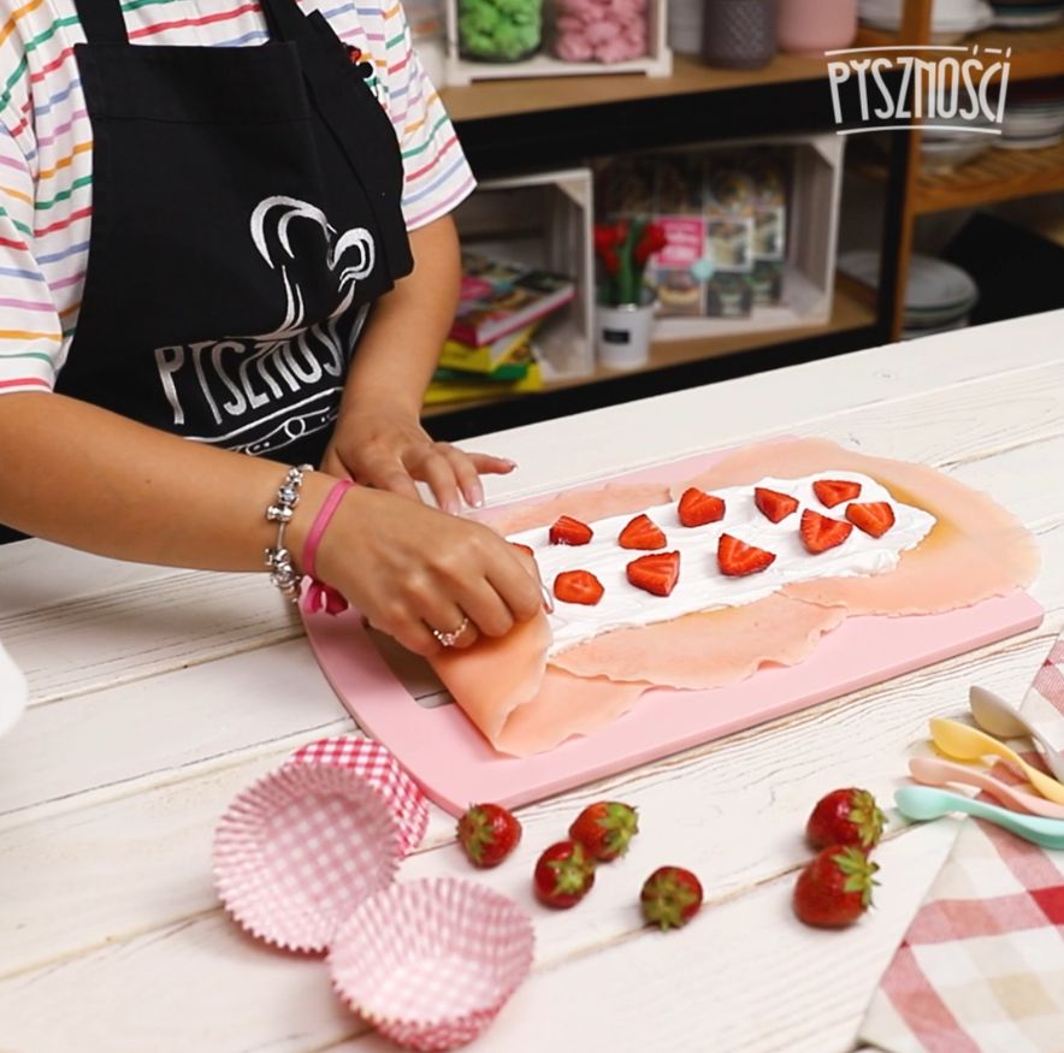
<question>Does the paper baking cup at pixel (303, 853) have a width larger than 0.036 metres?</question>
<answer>yes</answer>
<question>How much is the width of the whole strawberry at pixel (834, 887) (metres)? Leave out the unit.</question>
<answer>0.028</answer>
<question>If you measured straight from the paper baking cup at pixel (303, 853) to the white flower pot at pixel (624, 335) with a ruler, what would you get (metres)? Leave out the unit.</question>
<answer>1.249</answer>
